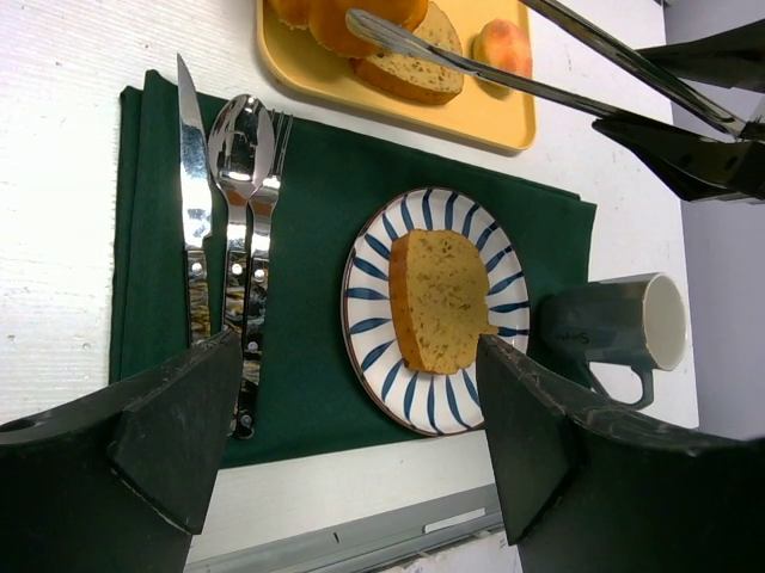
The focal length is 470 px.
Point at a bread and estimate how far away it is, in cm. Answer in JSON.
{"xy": [440, 299], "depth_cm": 36.2}
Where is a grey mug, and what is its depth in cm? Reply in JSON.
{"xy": [622, 328], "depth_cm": 39.2}
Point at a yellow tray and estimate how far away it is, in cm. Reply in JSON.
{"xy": [502, 119], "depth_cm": 48.1}
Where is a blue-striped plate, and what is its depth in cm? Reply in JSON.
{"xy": [371, 358], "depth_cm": 34.9}
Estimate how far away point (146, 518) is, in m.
0.088
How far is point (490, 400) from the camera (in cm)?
13.0
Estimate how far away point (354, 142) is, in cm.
35.1
